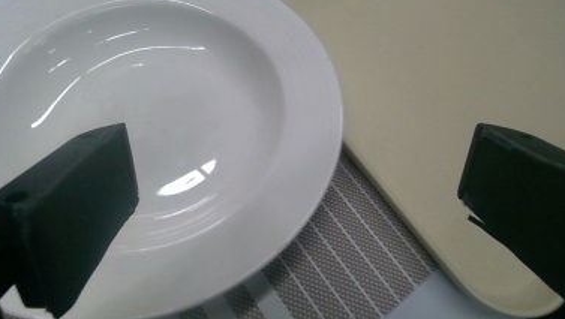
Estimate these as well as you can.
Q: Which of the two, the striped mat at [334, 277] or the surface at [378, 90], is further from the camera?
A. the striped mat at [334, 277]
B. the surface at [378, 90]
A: B.
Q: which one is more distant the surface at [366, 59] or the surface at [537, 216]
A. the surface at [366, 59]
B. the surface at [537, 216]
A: A.
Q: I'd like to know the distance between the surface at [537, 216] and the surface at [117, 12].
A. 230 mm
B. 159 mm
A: A.
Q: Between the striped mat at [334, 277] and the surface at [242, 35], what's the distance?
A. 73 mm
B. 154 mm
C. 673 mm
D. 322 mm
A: B.
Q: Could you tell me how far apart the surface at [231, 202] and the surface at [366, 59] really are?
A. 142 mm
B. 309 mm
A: A.
